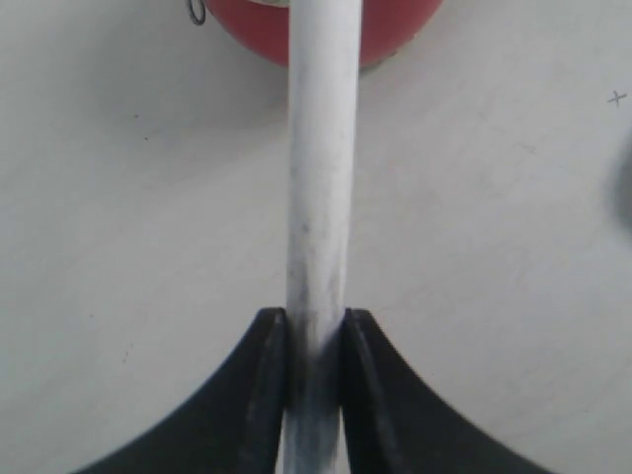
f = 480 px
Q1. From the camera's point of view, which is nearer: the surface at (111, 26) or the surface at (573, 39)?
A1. surface at (573, 39)

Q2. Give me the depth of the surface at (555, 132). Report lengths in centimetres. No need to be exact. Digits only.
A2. 27

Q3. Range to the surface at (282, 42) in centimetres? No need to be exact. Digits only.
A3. 23

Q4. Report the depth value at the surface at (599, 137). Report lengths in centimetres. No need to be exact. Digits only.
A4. 26

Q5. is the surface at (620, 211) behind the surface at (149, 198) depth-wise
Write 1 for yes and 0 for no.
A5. 0

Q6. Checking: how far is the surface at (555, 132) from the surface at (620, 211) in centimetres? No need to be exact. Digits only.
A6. 5

